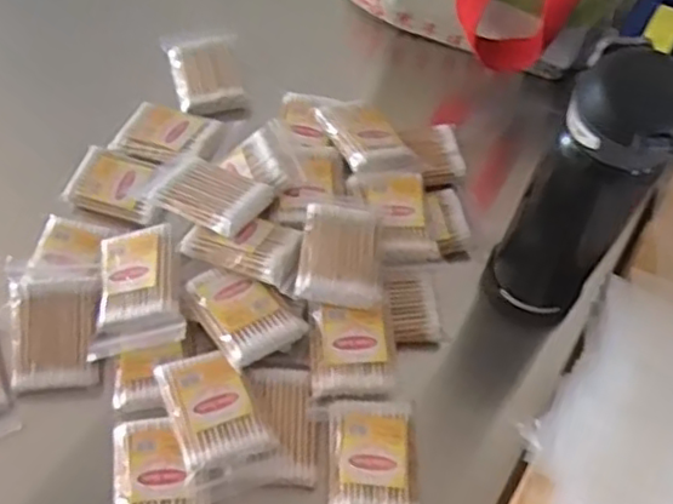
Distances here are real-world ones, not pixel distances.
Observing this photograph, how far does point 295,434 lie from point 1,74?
0.671m

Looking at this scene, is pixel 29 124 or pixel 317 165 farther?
pixel 29 124

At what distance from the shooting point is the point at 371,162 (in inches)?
22.35

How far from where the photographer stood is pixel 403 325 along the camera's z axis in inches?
20.42

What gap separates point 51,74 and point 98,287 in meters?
0.566

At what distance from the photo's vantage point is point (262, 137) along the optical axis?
56.7 cm

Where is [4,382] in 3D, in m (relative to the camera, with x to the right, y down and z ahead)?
(-0.218, 0.085, 0.489)

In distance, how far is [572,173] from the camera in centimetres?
43.9

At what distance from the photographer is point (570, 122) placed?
416 millimetres

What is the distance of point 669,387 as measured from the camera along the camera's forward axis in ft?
1.460

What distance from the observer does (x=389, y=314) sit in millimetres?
514

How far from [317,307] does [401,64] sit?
0.308 m

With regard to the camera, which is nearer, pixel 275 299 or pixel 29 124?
pixel 275 299

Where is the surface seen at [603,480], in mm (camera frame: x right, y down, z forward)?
(145, 125, 421)

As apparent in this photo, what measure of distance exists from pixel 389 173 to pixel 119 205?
206mm

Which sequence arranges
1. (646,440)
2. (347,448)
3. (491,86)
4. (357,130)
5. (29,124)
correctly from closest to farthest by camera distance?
(646,440)
(347,448)
(357,130)
(491,86)
(29,124)

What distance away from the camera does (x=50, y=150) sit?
1038 millimetres

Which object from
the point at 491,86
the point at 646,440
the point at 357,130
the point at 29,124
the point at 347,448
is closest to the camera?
the point at 646,440

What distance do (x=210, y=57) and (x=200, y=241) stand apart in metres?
0.203

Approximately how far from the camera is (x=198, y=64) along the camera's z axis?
642mm

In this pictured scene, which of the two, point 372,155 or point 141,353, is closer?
point 141,353

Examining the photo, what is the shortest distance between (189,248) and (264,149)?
100 millimetres

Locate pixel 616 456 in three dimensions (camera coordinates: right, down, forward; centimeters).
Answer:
(15.5, 11.3, 42.7)
